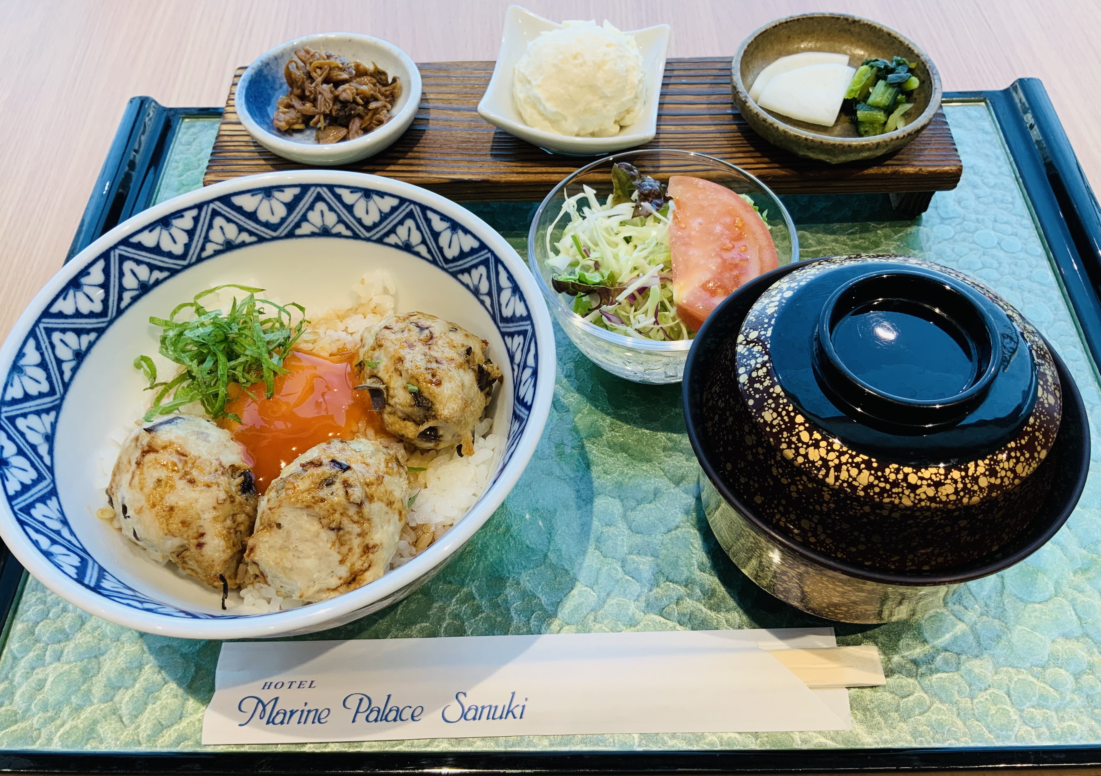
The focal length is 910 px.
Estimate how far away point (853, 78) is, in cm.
43.2
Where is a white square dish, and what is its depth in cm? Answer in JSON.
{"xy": [555, 142], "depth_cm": 41.1}
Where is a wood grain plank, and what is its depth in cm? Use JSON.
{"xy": [534, 173], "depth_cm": 41.7}
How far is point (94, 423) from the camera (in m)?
0.321
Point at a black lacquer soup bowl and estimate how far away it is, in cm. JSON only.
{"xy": [879, 434], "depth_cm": 23.9}
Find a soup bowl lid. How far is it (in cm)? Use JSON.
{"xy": [897, 379], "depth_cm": 23.8}
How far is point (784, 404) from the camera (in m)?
0.249
